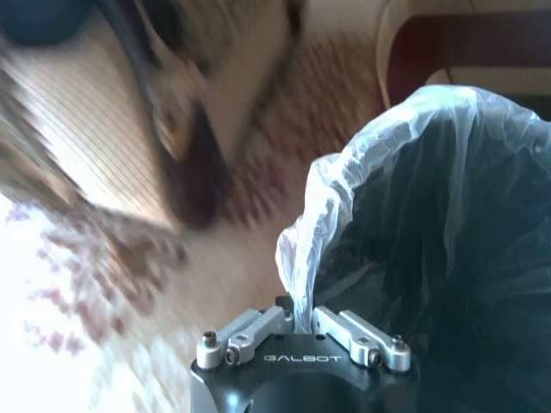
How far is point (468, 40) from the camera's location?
40.2 centimetres

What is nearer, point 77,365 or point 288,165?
point 77,365

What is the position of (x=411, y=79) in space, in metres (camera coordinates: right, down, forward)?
(0.225, -0.161, 0.470)

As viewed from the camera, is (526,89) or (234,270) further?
(234,270)

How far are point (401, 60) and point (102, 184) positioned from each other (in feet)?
2.255

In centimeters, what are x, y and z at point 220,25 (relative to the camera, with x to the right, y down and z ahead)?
(-13.2, -30.9, 63.3)

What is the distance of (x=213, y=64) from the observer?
25.19 inches

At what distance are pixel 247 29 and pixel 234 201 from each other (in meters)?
0.350

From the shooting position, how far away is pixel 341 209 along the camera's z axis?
0.159 metres

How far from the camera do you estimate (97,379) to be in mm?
582

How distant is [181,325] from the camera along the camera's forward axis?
2.011 feet

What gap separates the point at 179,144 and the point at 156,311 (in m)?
0.298

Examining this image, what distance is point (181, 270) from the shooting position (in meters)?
0.683

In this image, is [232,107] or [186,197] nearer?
[186,197]

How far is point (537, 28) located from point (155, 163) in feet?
2.102

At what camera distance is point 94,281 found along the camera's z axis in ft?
2.292

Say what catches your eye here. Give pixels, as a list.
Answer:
- trash bin [448, 240]

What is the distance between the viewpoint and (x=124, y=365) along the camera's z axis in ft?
1.941
